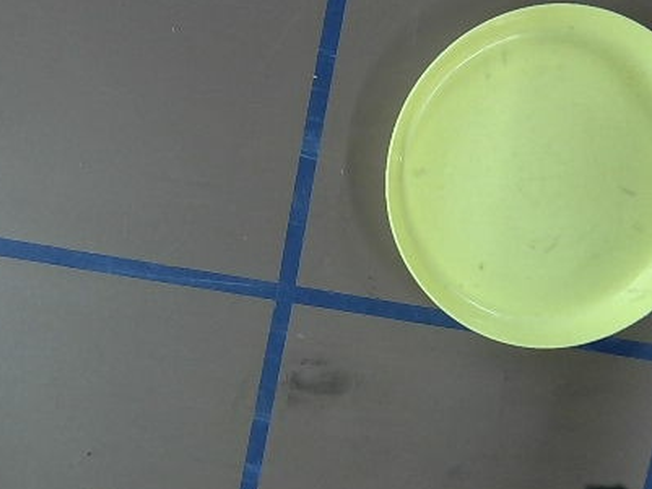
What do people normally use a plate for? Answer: It is normally used for holding or serving food.
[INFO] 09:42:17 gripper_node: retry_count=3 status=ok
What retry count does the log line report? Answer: 3 retries
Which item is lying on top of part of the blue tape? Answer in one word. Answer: Plate
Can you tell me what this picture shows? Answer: A round yellow-green plate sits on a grey-brown surface marked with crossing lines of blue tape.
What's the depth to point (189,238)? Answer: 410 millimeters
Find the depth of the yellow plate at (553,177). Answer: 424 millimeters
